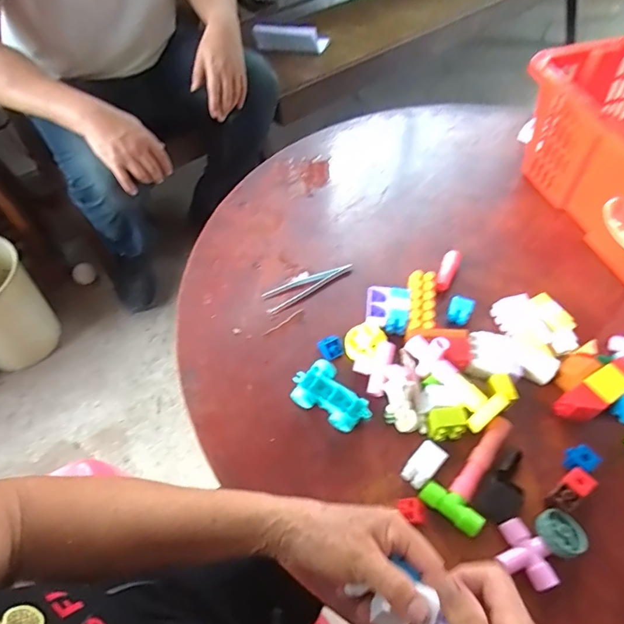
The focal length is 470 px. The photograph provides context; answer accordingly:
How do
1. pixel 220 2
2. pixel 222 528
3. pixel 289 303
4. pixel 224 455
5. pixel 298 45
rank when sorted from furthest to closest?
pixel 298 45 > pixel 220 2 > pixel 289 303 > pixel 224 455 > pixel 222 528

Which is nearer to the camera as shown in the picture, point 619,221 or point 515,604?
point 515,604

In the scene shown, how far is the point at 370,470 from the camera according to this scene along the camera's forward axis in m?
0.45

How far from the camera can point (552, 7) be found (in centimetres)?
207.6

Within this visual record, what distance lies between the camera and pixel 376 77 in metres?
1.49

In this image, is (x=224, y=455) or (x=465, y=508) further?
(x=224, y=455)

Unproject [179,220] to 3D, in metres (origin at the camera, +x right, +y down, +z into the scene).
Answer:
(-0.370, -0.254, 1.306)

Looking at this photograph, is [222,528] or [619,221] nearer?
[222,528]

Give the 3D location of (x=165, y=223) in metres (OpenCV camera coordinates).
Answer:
(-0.405, -0.242, 1.292)

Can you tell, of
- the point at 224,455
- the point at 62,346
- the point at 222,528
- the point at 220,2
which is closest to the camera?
the point at 222,528

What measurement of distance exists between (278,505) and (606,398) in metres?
0.35

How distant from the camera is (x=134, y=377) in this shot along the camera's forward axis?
1148 mm

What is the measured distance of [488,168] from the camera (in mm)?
735

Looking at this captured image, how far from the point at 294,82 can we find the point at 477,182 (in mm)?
1065

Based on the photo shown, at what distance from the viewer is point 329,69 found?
5.128ft

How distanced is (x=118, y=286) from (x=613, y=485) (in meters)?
1.19

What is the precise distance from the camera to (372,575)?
0.973ft

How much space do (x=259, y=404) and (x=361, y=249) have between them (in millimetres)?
260

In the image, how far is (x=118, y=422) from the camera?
42.74 inches

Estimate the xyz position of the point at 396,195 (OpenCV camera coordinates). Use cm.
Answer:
(12.5, -17.3, 70.0)

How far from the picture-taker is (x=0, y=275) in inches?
43.78

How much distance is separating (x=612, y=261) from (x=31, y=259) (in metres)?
1.32

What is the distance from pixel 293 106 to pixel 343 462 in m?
1.25
